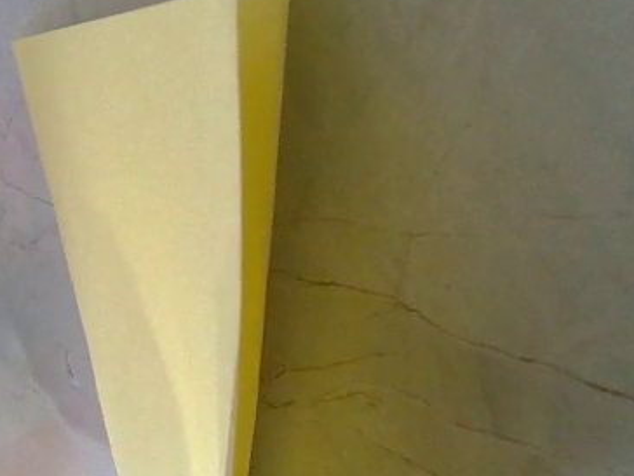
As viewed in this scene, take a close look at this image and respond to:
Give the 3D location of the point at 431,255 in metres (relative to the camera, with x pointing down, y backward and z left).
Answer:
(0.002, -0.078, -0.012)

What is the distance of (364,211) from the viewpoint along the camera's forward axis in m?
0.08

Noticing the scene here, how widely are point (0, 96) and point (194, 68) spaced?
75 millimetres

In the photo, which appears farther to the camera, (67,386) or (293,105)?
(67,386)

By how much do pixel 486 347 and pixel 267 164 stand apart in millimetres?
35

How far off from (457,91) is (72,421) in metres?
0.16

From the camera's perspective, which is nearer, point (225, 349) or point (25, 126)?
point (225, 349)

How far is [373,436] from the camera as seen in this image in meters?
0.10

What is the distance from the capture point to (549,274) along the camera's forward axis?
6.9 centimetres

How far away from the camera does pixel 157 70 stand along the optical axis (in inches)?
3.78

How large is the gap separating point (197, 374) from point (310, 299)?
33 mm

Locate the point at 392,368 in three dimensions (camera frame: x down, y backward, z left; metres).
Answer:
(0.017, -0.088, -0.010)

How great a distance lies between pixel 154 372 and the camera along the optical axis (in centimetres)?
12.9

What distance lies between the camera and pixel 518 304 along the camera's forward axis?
73 mm

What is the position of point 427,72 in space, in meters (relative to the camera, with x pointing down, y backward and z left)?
(-0.016, -0.071, -0.010)

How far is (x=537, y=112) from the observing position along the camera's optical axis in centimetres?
6.5

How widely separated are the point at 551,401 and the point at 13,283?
0.15m

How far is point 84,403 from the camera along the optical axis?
17.5cm

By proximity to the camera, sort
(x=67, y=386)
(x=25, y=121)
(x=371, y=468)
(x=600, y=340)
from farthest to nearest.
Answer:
1. (x=67, y=386)
2. (x=25, y=121)
3. (x=371, y=468)
4. (x=600, y=340)

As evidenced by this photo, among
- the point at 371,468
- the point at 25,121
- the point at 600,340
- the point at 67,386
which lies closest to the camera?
the point at 600,340

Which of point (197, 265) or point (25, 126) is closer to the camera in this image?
point (197, 265)

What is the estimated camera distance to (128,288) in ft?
0.41
